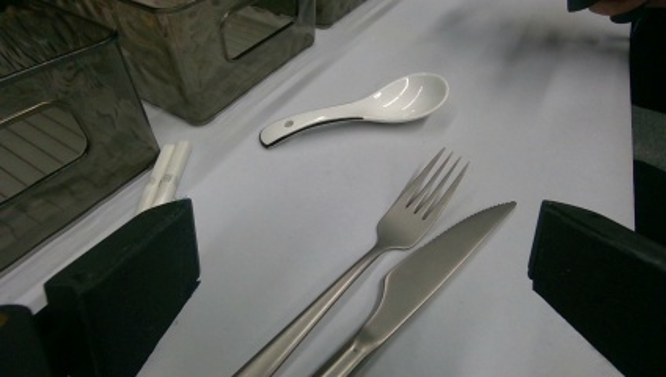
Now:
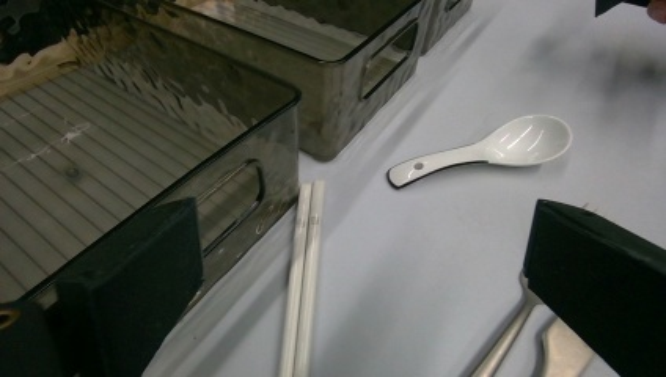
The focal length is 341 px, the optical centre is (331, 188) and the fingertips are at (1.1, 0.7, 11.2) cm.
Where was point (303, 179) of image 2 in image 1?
[168, 140]
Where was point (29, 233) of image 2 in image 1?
out of view
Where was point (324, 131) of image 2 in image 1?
[185, 89]
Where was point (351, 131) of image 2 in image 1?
[226, 93]
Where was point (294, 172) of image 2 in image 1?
[140, 125]
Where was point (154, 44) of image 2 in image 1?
out of view
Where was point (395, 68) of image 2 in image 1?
[276, 32]
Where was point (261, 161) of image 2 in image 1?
[76, 104]
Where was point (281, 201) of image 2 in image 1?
[132, 159]
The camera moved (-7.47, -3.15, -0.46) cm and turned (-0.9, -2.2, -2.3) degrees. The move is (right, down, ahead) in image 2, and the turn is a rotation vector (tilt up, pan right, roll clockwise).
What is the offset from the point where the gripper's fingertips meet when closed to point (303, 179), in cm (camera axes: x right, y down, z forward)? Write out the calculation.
Same point in image 1: (168, 140)
Lens distortion: small
Without the rotation = (168, 140) rotated by (0.9, 2.2, 2.3) degrees = (186, 129)
Parallax in x = 186 - 303 = -117 px
Pixels from centre = 186 - 331 = -145 px
Depth = (focal length * move right - pixels from centre * move ahead) / parallax = (341 * (-7.47) - (-145) * (-0.46)) / (-117) = (-2547.27 - 66.7) / (-117) = -2613.97 / (-117) = 22.3 cm
Right of the camera = (x - centre x) * depth / focal length = (303 - 331) * 22.3 / 341 = -1.8 cm
Down from the camera = (y - centre y) * depth / focal length = (179 - 188) * 22.3 / 341 = -0.6 cm
From the fingertips = (right, down, depth) - fingertips = (-1.8, -0.6, 22.3) - (1.1, 0.7, 11.2) = (-2.9, -1.3, 11.1) cm
Between the fingers? no
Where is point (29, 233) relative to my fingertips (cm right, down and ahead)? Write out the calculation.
Same point in image 1: out of view, so can't triangulate
Estimated depth: about 19.2 cm
Right of the camera: about -17.2 cm
Down from the camera: about 2.6 cm
From the fingertips = (right, down, depth) - fingertips = (-17.2, 2.6, 19.2) - (1.1, 0.7, 11.2) = (-18.3, 1.9, 8.0) cm
Between the fingers? no
